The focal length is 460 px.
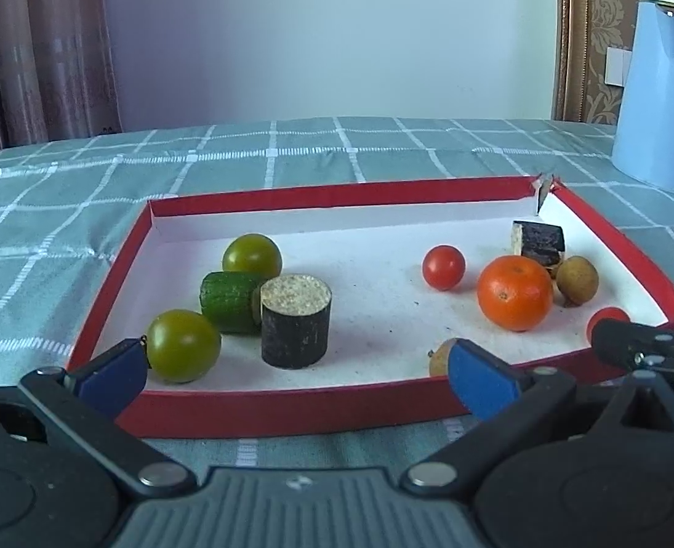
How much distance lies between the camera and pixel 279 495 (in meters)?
0.059

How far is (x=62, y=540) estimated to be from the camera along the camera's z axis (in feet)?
0.141

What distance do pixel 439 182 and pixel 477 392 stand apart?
24.9cm

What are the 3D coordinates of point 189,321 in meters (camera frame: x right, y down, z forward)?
(-0.067, 0.022, 0.202)

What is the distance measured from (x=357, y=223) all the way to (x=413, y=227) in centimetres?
4.2

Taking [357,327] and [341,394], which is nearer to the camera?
[341,394]

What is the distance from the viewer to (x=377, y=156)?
1.630ft

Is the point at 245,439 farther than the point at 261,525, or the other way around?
the point at 245,439

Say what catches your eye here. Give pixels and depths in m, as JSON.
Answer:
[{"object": "dark cylinder", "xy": [296, 322], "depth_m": 0.204}, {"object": "shallow red tray", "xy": [287, 410], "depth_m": 0.173}, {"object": "dark chunk", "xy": [538, 242], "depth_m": 0.266}, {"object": "blue kettle", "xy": [672, 95], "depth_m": 0.399}]

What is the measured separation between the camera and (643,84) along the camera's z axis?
42.9cm

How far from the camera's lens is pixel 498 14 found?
3.062 feet

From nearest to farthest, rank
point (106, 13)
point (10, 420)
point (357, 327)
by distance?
point (10, 420) → point (357, 327) → point (106, 13)

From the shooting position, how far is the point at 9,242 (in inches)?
12.62

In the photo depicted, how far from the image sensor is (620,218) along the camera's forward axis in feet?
1.210

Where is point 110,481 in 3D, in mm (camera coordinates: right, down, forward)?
(-32, 31, 57)

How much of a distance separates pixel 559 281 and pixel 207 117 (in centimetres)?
114.8

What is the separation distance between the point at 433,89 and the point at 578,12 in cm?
42.3

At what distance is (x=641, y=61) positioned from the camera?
42.4 cm
